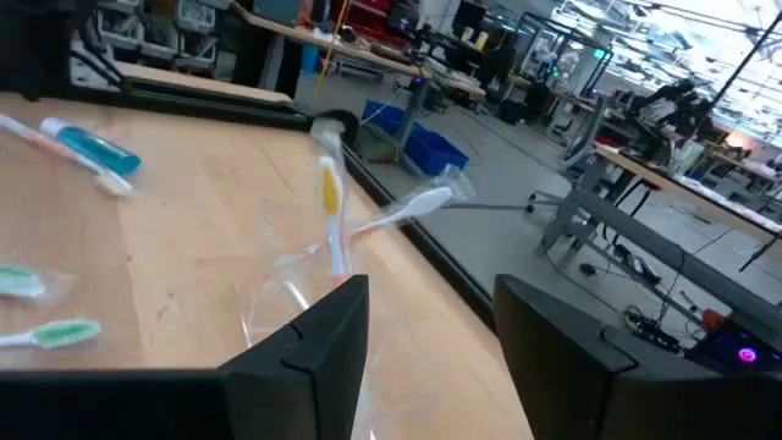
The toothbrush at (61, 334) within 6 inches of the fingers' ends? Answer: No
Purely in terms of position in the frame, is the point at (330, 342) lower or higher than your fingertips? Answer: Lower
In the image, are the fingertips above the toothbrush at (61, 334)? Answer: Yes
